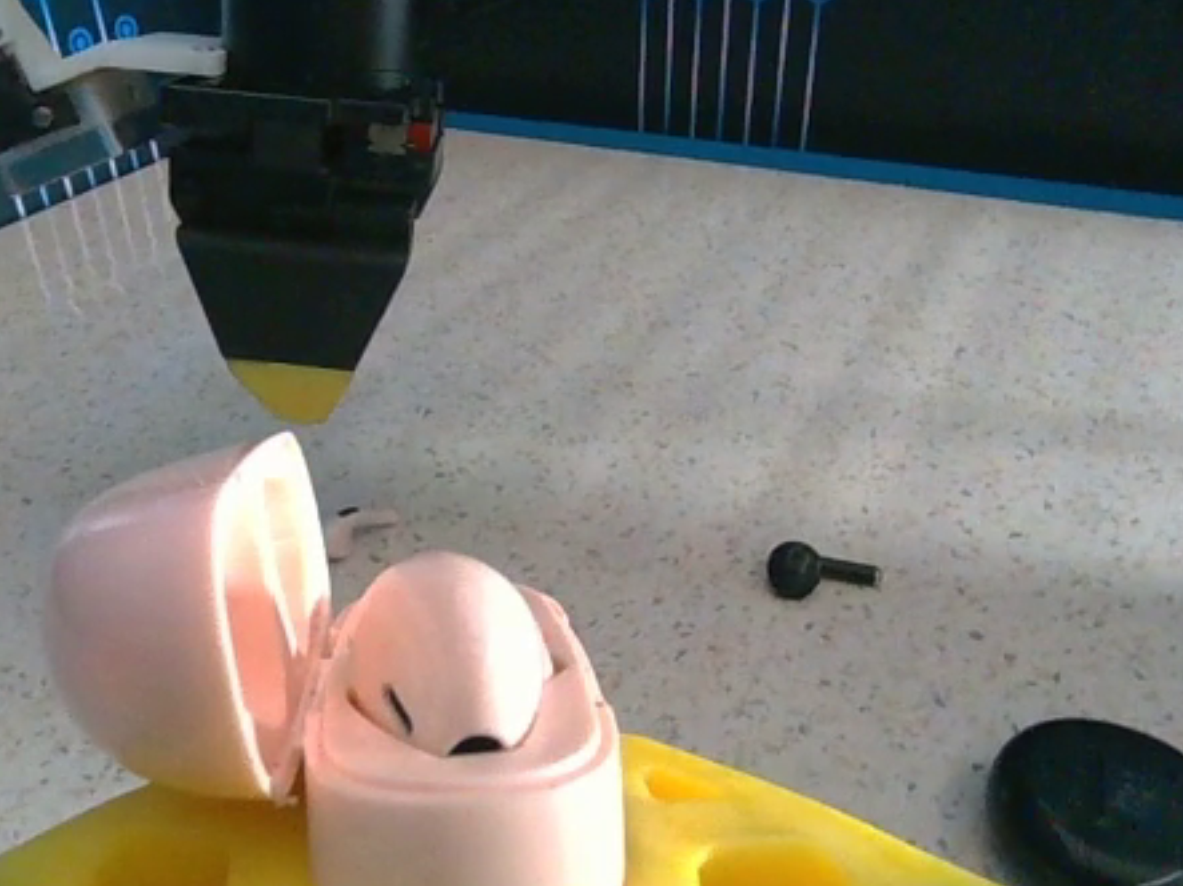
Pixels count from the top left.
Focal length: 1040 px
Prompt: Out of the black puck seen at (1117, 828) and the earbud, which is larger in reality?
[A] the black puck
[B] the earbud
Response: A

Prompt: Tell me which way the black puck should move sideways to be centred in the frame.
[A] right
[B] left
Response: B

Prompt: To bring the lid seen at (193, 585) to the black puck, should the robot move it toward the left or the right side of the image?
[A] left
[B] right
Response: B

